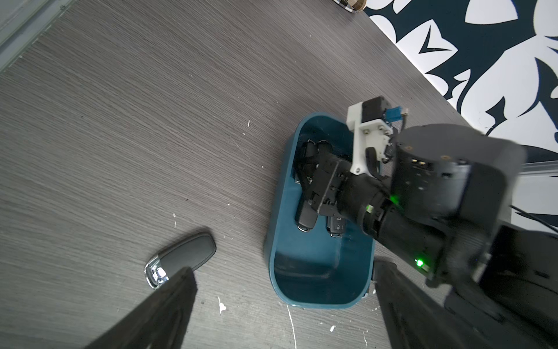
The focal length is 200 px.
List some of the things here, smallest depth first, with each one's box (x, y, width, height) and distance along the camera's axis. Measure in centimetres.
- black car key fob: [144, 231, 72, 58]; 24.4 cm
- blue plastic bin: [264, 113, 111, 196]; 31.7 cm

